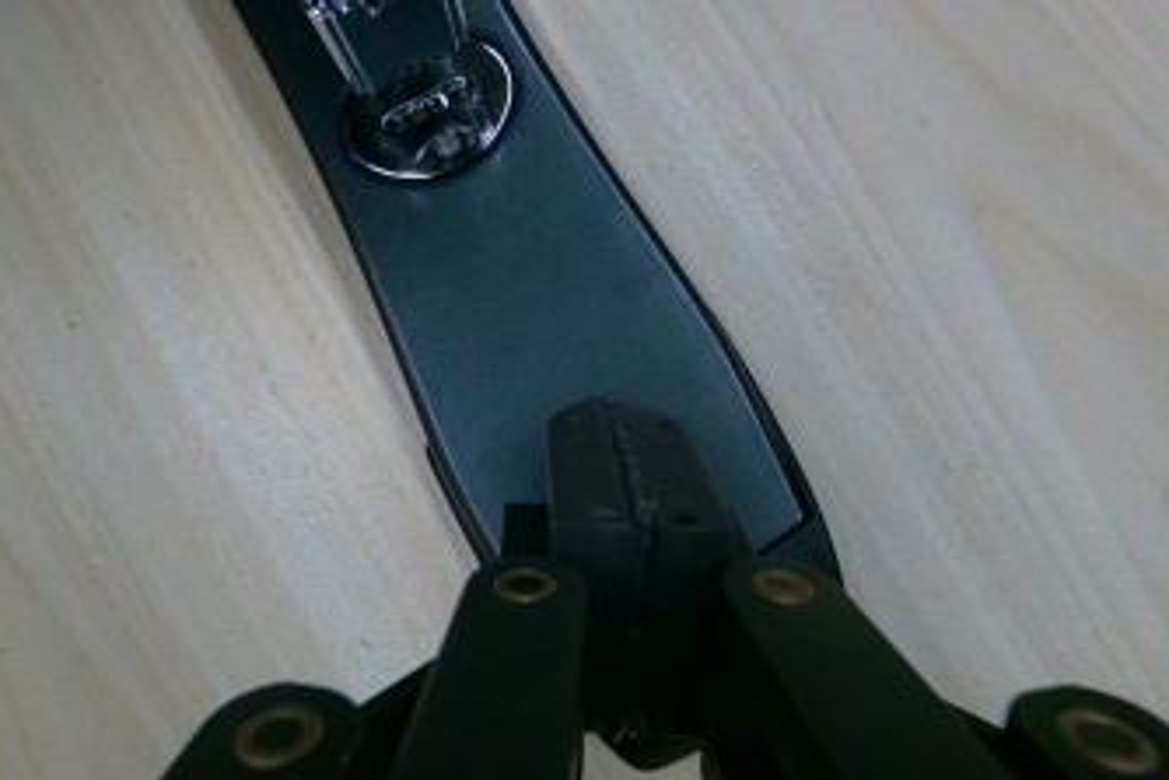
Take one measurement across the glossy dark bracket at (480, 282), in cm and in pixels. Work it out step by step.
True size ≈ 4.2 cm
Edges: (386, 327), (636, 211)
Size in pixels = √((636 - 386)² + (327 - 211)²) = 276 px
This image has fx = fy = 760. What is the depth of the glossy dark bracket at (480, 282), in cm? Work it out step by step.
Depth = focal length × true size / size in pixels = 760 × 4.2 / 276 = 11.6 cm
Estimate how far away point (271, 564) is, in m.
0.129
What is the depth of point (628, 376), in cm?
11.4
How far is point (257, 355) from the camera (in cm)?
13.2
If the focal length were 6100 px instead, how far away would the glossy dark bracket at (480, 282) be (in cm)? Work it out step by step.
Depth = focal length × true size / size in pixels = 6100 × 4.2 / 276 = 92.8 cm
